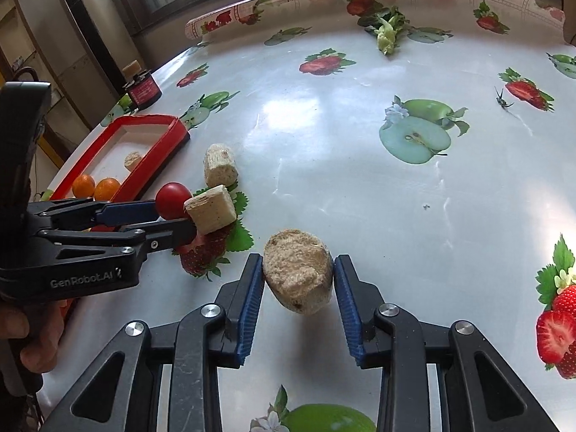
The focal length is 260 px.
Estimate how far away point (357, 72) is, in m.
0.276
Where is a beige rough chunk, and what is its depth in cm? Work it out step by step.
Position in the image: (296, 261)
Edge pixels: (297, 229), (297, 312)
Apparent span = 312 − 229 = 83 px
Physical span ≈ 3.8 cm
Distance = focal length × physical span / apparent span = 260 × 3.8 / 83 = 11.9 cm
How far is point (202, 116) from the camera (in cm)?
30.2
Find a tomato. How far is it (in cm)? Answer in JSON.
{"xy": [172, 196], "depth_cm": 18.5}
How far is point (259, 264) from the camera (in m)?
0.113
